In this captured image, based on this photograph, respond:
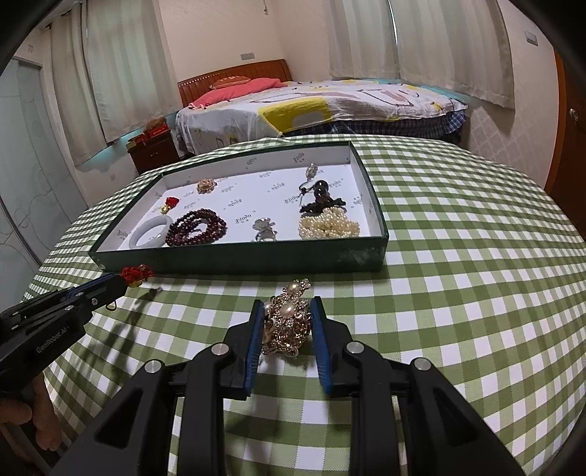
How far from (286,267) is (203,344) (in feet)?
0.280

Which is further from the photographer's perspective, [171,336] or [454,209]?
[454,209]

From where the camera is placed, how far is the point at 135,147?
160.4 cm

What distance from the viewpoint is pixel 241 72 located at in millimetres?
1973

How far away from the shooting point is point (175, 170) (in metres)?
0.347

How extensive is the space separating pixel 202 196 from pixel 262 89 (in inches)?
82.30

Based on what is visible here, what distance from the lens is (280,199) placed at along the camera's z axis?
0.855 feet

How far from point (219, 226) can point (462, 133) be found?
171.9cm

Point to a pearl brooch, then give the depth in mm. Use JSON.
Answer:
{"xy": [288, 322], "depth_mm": 122}

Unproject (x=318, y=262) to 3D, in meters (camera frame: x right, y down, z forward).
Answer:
(0.024, 0.008, 0.164)

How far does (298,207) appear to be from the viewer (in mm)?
241

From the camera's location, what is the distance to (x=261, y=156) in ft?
1.045

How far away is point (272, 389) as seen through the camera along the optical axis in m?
0.115

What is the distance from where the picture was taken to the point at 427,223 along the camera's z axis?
0.627ft

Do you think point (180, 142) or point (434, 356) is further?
point (180, 142)

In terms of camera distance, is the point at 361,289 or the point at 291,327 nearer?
the point at 291,327

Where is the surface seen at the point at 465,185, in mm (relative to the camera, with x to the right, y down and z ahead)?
(256, -93, 233)

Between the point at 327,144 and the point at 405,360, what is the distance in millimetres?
286
